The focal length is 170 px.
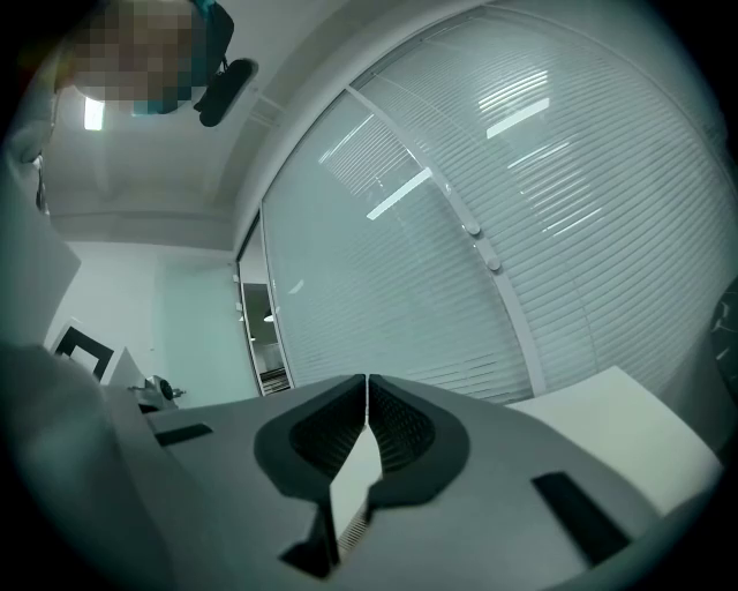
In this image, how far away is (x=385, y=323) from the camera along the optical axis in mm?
540

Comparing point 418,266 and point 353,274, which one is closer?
point 418,266

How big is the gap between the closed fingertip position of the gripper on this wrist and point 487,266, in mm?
389

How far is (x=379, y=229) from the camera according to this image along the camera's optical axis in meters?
0.553

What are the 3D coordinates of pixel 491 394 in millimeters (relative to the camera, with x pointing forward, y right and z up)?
(354, 311, -260)

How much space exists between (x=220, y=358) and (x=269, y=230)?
49.22 inches

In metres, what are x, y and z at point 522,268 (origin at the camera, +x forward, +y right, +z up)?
(0.322, 0.350, 0.055)

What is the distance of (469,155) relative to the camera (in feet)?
1.218

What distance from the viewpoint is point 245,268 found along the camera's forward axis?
1695 mm

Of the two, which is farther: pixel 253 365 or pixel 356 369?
pixel 253 365

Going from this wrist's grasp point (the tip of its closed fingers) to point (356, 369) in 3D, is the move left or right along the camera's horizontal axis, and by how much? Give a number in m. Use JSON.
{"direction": "left", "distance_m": 0.042}

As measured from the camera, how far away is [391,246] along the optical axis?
1.733 ft

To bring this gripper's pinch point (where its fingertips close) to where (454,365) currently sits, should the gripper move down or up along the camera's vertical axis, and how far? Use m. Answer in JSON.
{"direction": "down", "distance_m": 0.140}

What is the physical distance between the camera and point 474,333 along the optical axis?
1.282ft

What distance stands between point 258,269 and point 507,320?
7.240ft

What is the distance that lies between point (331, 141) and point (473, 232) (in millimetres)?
841

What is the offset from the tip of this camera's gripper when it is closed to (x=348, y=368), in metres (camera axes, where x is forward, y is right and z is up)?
(0.524, -0.075, -0.239)

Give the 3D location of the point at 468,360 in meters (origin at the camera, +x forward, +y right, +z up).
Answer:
(0.395, 0.253, -0.175)

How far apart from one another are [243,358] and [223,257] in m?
1.123

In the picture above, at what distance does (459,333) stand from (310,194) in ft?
2.900

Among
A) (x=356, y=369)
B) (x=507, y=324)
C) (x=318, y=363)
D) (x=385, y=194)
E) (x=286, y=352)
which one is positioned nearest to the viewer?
(x=507, y=324)

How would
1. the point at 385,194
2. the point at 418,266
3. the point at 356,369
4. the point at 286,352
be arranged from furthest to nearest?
the point at 286,352
the point at 356,369
the point at 385,194
the point at 418,266

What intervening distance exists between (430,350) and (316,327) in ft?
1.622

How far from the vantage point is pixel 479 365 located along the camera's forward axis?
0.379m

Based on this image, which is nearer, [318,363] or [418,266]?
[418,266]

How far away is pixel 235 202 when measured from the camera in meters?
1.875

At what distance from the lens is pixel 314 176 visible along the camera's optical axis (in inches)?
30.69
